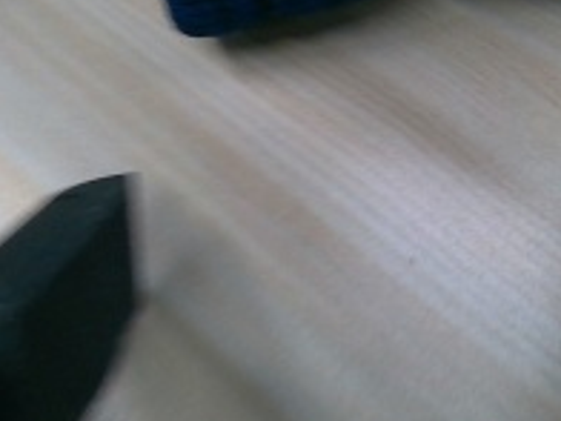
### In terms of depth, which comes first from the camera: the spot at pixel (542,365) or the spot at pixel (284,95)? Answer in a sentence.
Weighing the spot at pixel (542,365) against the spot at pixel (284,95) for camera distance, the nearer is the spot at pixel (542,365).

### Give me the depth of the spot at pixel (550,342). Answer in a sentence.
The spot at pixel (550,342) lies at roughly 9.9 cm from the camera.

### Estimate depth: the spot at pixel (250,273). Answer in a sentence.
In this image, the depth of the spot at pixel (250,273) is roughly 10.7 cm.

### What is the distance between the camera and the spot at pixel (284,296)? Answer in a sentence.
The camera is separated from the spot at pixel (284,296) by 10.5 cm.

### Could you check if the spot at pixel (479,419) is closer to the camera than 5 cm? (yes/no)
No.

